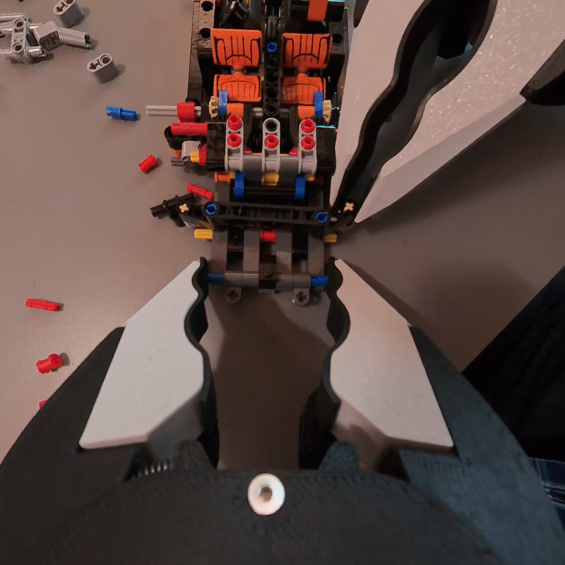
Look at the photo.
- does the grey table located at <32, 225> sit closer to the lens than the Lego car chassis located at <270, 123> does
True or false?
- false
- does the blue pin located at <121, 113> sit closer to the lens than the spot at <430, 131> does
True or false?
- false
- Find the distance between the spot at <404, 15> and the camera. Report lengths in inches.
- about 4 inches
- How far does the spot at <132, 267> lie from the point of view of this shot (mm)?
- about 151 millimeters
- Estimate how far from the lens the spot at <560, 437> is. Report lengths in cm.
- about 17 centimeters
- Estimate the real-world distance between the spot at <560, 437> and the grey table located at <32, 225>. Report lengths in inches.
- about 12 inches
